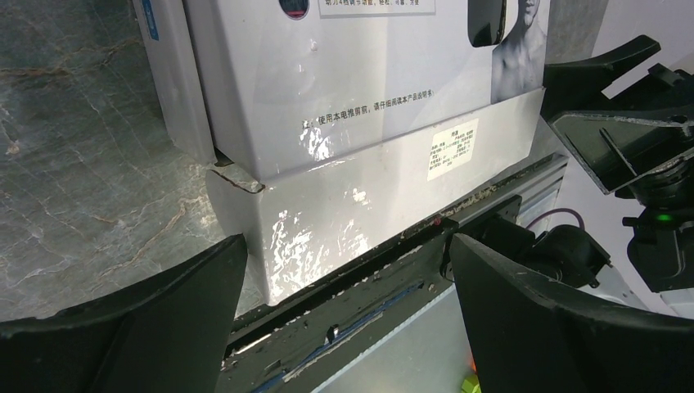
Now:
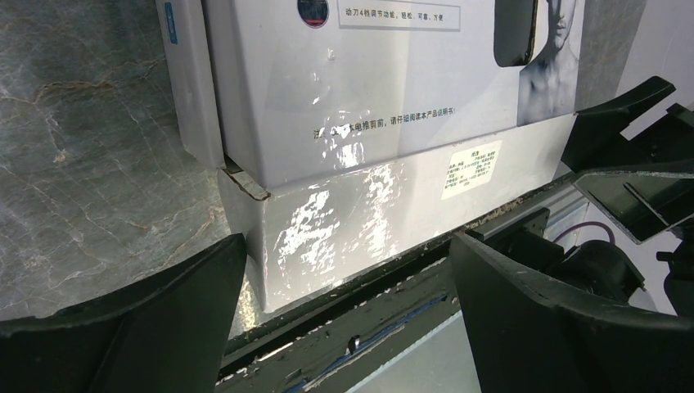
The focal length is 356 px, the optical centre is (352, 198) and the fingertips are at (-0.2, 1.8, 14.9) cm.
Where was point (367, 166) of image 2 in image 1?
[354, 153]
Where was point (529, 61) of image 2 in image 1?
[500, 40]
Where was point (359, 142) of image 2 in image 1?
[345, 129]
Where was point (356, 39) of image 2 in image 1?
[337, 29]
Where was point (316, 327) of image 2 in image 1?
[294, 317]
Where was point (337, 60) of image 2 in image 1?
[320, 50]
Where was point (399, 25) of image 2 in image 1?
[378, 12]
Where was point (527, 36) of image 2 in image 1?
[498, 15]
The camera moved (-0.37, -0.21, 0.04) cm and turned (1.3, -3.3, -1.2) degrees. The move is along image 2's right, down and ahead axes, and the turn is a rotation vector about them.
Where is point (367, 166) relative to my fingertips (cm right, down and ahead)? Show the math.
Match in image 1: (354, 153)
Lens distortion: small
Without the rotation = (354, 153) rotated by (-1.3, 3.3, 1.2) degrees = (375, 161)
Disparity in x = 375 − 367 = 8 px, too small to triangulate
Depth by eye ≈ 15.2 cm
Right of the camera = (x − centre x) × depth / focal length = (367 − 352) × 15.2 / 356 = 0.6 cm
Down from the camera = (y − centre y) × depth / focal length = (166 − 198) × 15.2 / 356 = -1.4 cm
Offset = (right, down, depth) − fingertips = (0.6, -1.4, 15.2) − (-0.2, 1.8, 14.9) = (0.8, -3.2, 0.3) cm
Between the fingers? no
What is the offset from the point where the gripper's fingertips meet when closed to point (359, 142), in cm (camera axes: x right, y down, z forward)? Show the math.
Match in image 1: (345, 129)
Lens distortion: small
Without the rotation = (345, 129) rotated by (-1.3, 3.3, 1.2) degrees = (367, 137)
Disparity in x = 367 − 359 = 8 px, too small to triangulate
Depth by eye ≈ 14.6 cm
Right of the camera = (x − centre x) × depth / focal length = (359 − 352) × 14.6 / 356 = 0.3 cm
Down from the camera = (y − centre y) × depth / focal length = (142 − 198) × 14.6 / 356 = -2.3 cm
Offset = (right, down, depth) − fingertips = (0.3, -2.3, 14.6) − (-0.2, 1.8, 14.9) = (0.5, -4.1, -0.3) cm
Between the fingers? no
